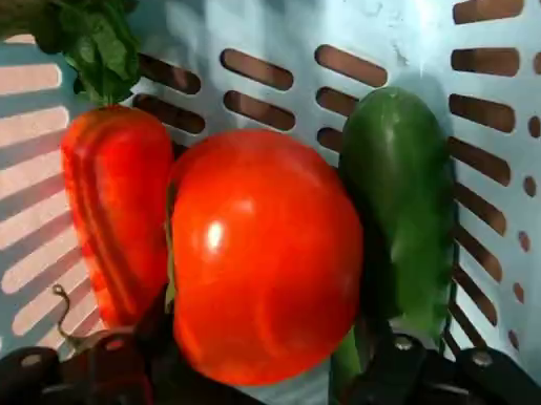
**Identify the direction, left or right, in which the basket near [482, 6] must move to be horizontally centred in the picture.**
Left

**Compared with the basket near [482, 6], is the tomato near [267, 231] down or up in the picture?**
Down

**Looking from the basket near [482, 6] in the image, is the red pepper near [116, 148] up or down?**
Down

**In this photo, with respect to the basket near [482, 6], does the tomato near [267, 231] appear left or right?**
Left

